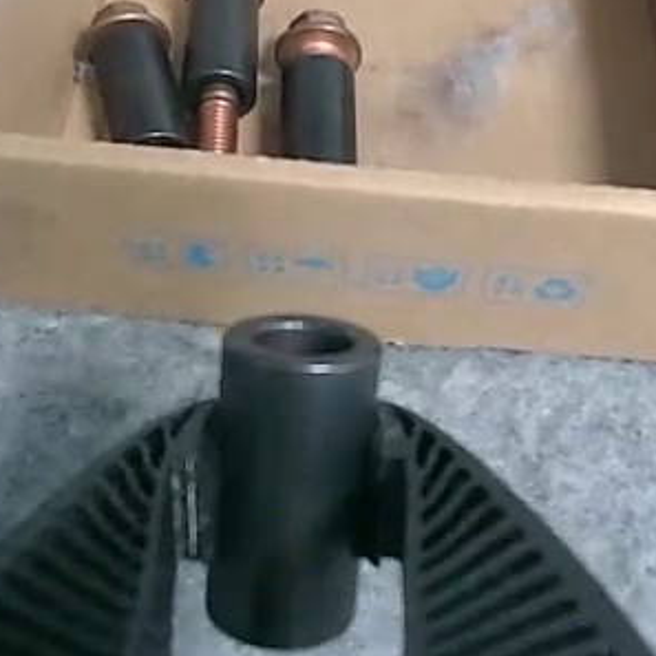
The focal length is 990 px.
How long do you think the black sleeve is (meters)? No need to be exact. Roughly 0.04 metres.
Tell me the width of the black sleeve in the real world. Answer in meters. No need to be exact. Roughly 0.02 metres.
Order the cardboard box and the black sleeve by distance to the camera: which is closest? The black sleeve.
